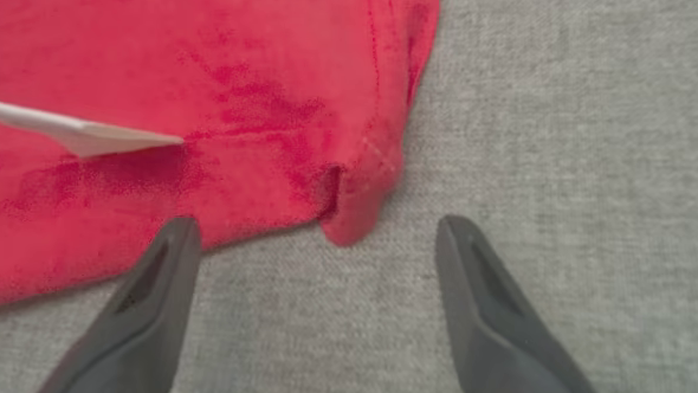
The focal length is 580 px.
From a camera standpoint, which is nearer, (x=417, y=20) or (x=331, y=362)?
(x=331, y=362)

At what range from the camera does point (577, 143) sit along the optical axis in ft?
0.347

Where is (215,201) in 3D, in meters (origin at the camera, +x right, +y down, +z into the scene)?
(-0.028, 0.001, 0.120)

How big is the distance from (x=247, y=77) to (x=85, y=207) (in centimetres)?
4.7

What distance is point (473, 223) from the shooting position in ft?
0.318

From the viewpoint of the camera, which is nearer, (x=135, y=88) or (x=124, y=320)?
(x=124, y=320)

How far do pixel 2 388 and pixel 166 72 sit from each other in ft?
0.249

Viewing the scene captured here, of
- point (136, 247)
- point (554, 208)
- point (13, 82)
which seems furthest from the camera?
point (13, 82)

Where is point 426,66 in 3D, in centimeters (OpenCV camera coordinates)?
(1.6, -2.8, 12.5)

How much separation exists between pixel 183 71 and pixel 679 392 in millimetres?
110

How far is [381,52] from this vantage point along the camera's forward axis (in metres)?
0.122

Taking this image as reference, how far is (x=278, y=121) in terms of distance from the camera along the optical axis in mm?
120

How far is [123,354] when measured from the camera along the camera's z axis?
7.4cm

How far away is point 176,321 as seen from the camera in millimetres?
87

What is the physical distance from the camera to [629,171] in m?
0.100

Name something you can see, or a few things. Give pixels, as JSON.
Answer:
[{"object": "white label", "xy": [69, 130]}]

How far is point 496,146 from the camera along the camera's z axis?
110 millimetres
